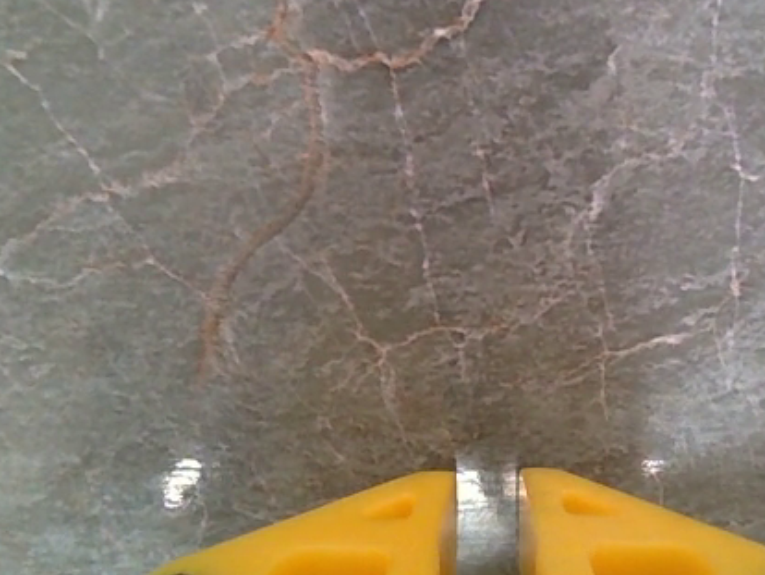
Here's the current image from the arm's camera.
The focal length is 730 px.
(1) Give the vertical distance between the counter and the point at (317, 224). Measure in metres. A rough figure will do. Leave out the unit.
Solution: 0.00
